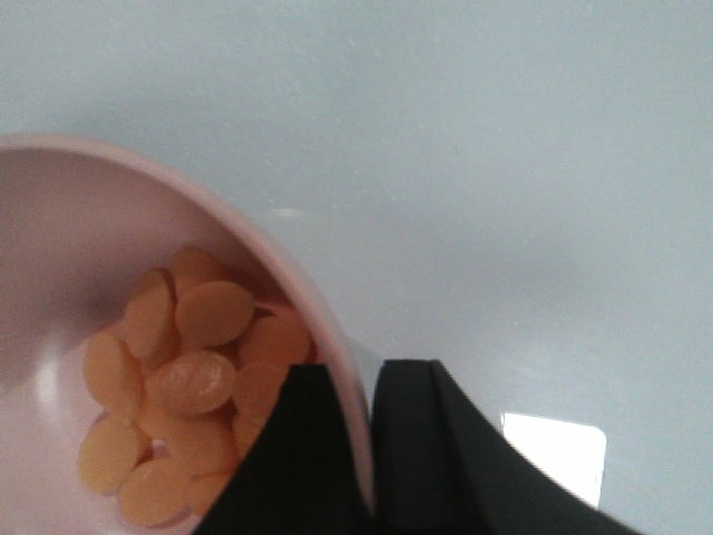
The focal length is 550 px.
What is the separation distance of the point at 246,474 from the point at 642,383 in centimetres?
14.7

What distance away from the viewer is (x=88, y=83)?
0.654 ft

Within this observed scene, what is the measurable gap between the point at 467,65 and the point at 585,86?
38mm

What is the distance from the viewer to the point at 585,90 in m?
0.178

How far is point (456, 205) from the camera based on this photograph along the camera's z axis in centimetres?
18.3

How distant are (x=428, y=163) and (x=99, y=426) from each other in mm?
126

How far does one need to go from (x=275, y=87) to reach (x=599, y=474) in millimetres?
164

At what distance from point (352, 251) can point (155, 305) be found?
67mm

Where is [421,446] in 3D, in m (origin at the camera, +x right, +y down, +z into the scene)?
(0.011, 0.030, 0.087)

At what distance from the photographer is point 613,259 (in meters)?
0.177

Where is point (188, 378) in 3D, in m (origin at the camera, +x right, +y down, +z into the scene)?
(-0.043, 0.032, 0.144)

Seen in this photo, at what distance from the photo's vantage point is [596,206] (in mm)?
177

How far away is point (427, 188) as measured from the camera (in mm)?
184

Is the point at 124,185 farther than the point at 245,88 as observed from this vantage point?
No

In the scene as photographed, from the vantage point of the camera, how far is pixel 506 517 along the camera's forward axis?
0.065 metres

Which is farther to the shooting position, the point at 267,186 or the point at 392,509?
the point at 267,186

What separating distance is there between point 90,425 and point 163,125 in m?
0.101

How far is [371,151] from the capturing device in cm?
18.5

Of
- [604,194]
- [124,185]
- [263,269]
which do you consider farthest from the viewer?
[604,194]

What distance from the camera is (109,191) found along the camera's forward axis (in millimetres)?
134

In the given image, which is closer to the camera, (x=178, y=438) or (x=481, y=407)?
(x=178, y=438)

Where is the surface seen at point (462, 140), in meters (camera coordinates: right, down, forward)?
(0.036, -0.038, 0.183)

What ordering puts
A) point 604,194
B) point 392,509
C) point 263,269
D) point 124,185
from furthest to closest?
1. point 604,194
2. point 263,269
3. point 124,185
4. point 392,509
